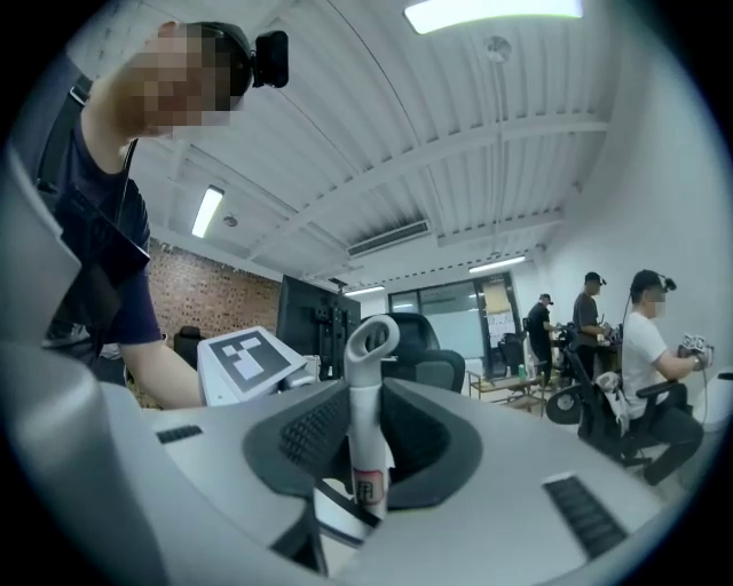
The distance from the camera to the spot at pixel (326, 324) is 168 cm.
The camera depth at the spot at pixel (229, 235) is 253 cm.
The camera sees the spot at pixel (359, 132) at a depth of 126 cm.
The spot at pixel (326, 324) and the spot at pixel (229, 235) are 257 cm apart.
